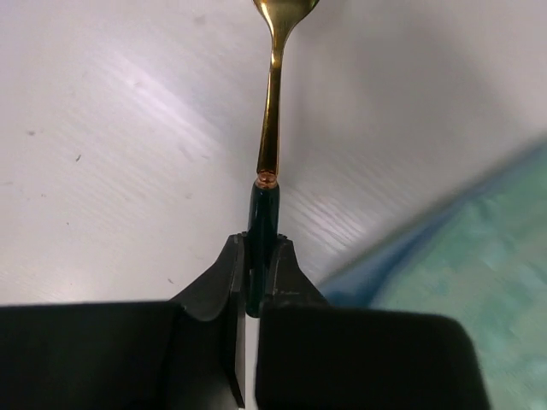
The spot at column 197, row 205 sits 179 mm from the camera.
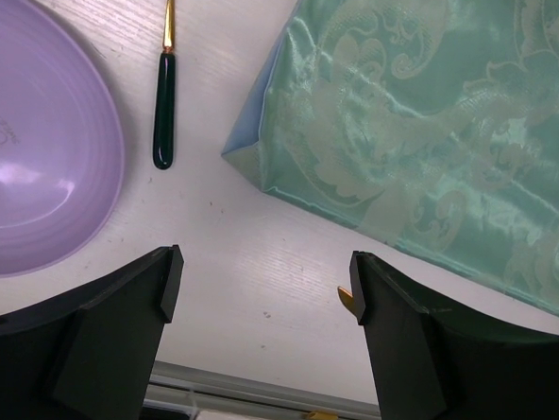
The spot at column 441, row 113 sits 322 mm from the camera.
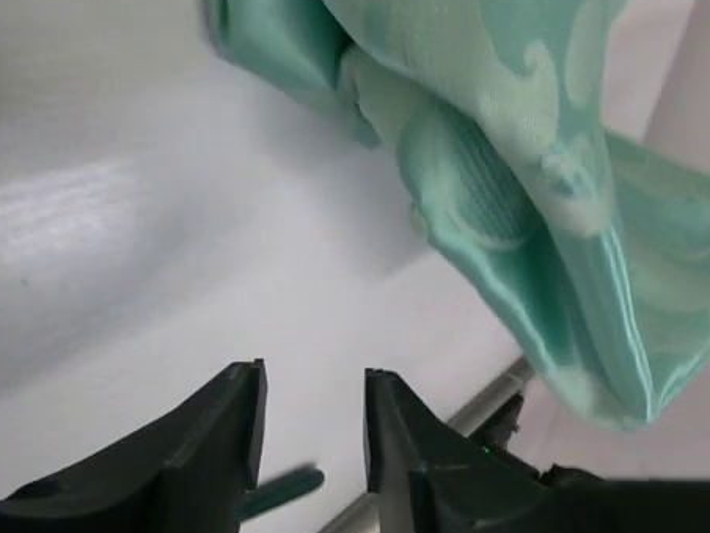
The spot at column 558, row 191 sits 152 mm from the camera.
